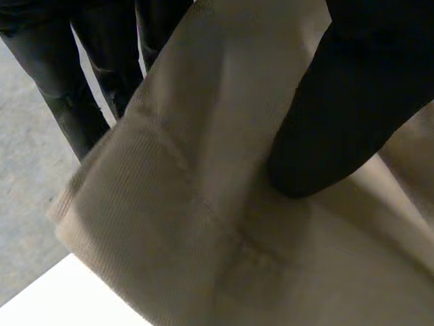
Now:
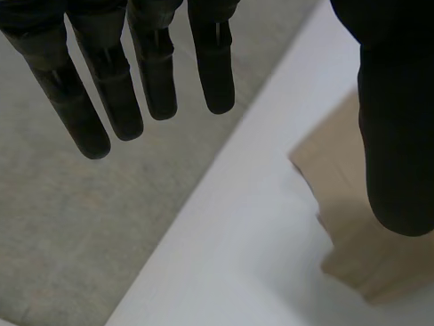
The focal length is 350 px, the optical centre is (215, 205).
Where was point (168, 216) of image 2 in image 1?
[59, 251]
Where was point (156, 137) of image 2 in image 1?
[70, 172]
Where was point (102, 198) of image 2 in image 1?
out of view
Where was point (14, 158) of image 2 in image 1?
out of view
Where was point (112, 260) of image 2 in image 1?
out of view
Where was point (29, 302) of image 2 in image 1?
out of view
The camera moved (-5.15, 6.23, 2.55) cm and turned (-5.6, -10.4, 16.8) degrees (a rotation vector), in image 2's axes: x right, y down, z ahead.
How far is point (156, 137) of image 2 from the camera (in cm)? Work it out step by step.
Match in image 1: (70, 172)
Lens distortion: small
With the camera's turn undone = (70, 172) rotated by (5.6, 10.4, -16.8) degrees = (130, 173)
Parallax in y = 173 - 137 = 36 px
Pixels from centre = 173 - 205 = -32 px
Depth = (focal length * move down - pixels from centre * move ahead) / parallax = (350 * 6.23 - (-32) * 2.55) / 36 = (2180.5 - (-81.6)) / 36 = 2262.1 / 36 = 62.8 cm
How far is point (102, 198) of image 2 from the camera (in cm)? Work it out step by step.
Match in image 1: out of view, so can't triangulate
Depth ≈ 62.1 cm
